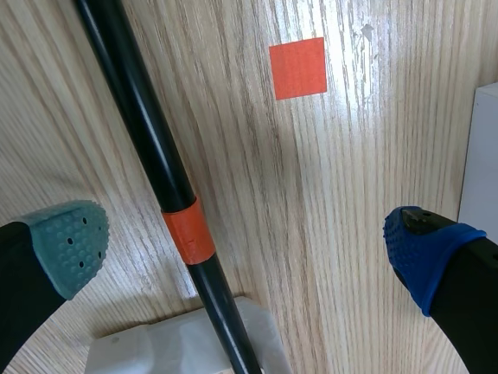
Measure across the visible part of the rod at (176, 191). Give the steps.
Real size ≈ 1.1 cm
Endpoints: (157, 200), (191, 186)
Size in pixels = √((191 - 157)² + (200 - 186)²) = 37 px
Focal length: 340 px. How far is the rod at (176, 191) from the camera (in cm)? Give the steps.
Depth = focal length · real size / size in pixels = 340 · 1.1 / 37 = 10.1 cm
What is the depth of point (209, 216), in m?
0.146
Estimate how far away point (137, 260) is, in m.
0.148
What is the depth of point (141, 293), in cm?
15.8
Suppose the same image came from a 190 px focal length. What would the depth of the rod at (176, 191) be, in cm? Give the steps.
Depth = focal length · real size / size in pixels = 190 · 1.1 / 37 = 5.6 cm
